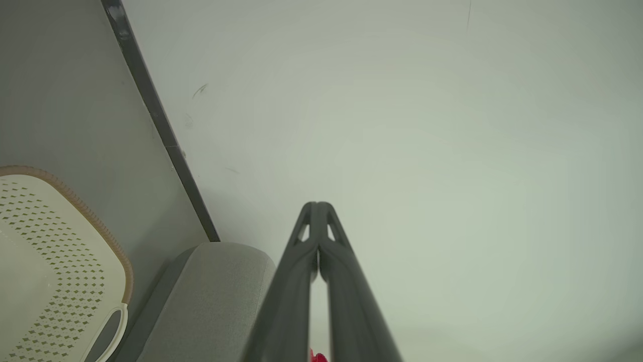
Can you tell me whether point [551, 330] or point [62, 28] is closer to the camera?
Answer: Point [62, 28].
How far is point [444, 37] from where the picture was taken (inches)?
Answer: 24.9 in.
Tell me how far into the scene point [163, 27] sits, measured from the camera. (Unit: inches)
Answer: 23.7 in.
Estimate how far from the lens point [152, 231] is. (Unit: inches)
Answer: 30.6 in.
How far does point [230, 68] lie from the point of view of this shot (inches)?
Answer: 26.0 in.
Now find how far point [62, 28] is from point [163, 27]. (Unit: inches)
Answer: 8.2 in.
